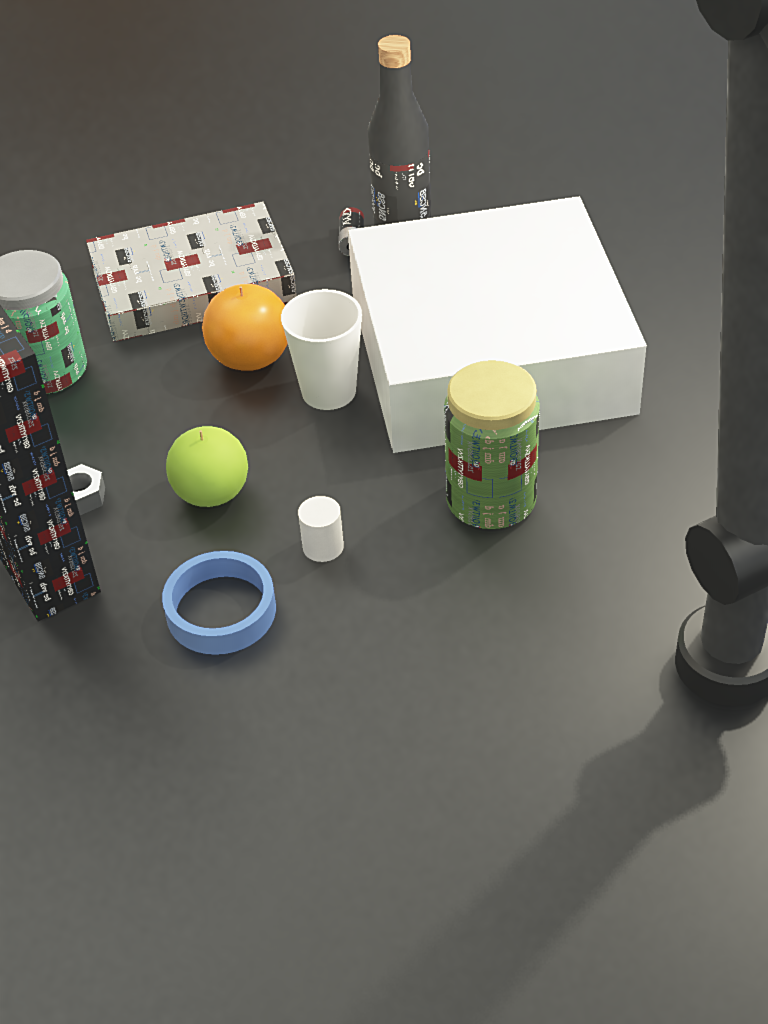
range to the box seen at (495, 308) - 1.43 m.
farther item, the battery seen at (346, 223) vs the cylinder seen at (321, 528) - The battery.
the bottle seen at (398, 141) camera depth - 1.52 m.
